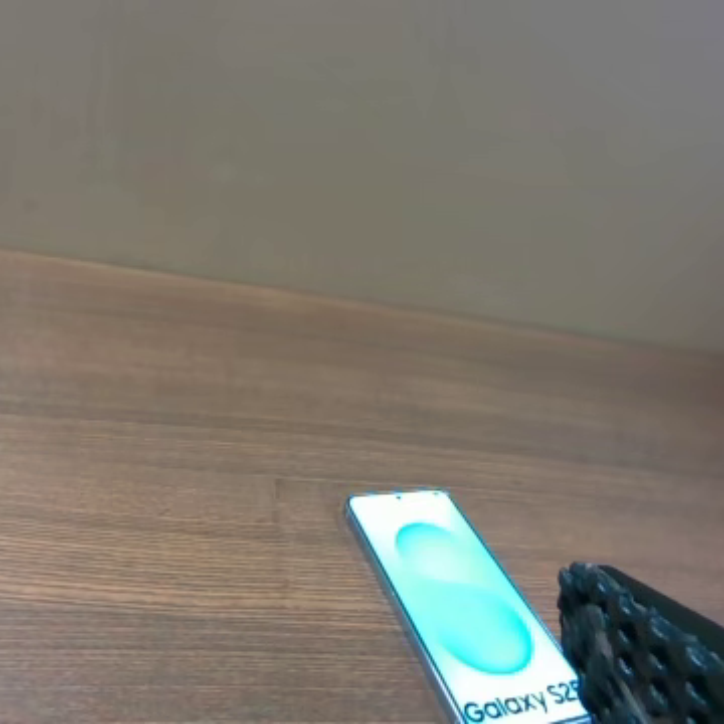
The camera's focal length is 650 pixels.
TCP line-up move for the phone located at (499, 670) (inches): right: 4.0, down: 7.1
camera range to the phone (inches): 11.5
